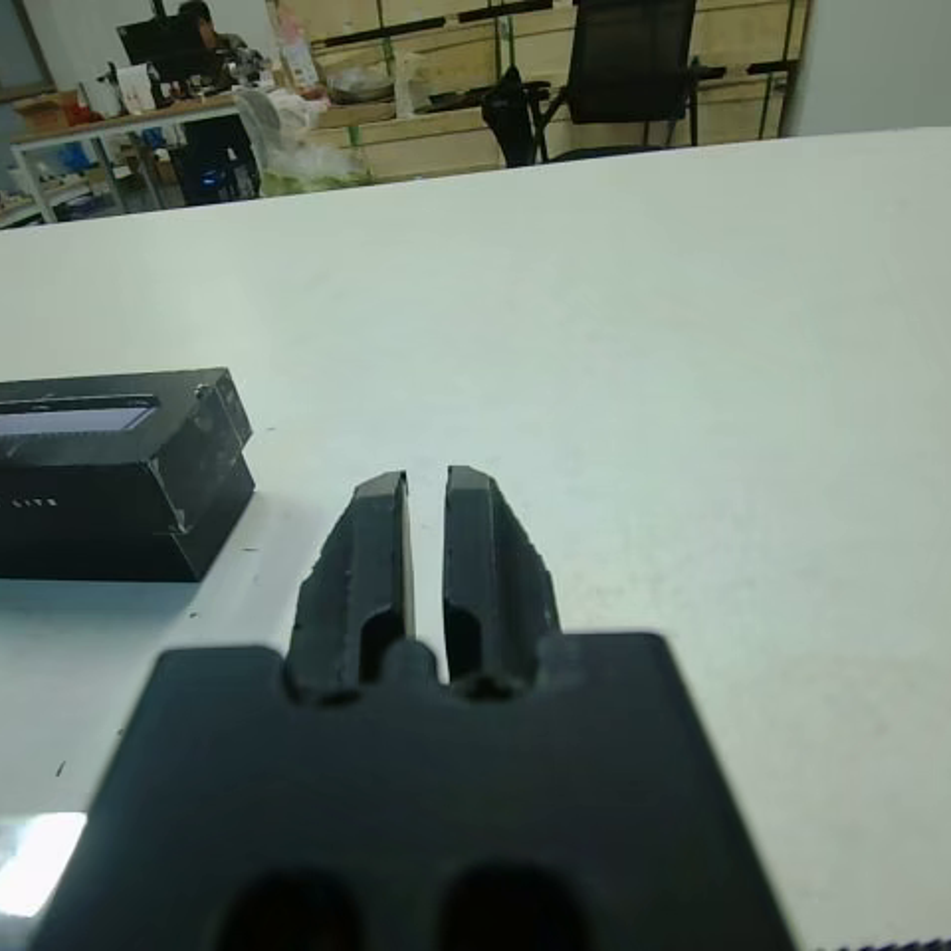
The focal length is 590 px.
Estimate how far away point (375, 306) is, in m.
0.345
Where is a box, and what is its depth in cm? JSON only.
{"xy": [50, 520], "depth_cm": 17.0}
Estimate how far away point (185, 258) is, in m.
0.495
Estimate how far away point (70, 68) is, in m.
3.845
